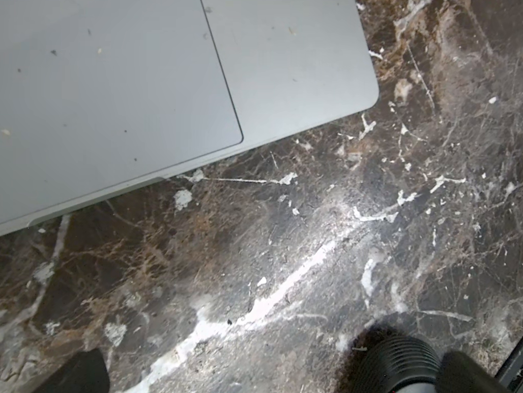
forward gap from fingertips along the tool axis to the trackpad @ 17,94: 73 mm.
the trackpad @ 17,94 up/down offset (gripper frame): 54 mm up.
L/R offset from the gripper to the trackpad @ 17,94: 100 mm to the left.
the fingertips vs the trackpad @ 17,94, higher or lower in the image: Lower.
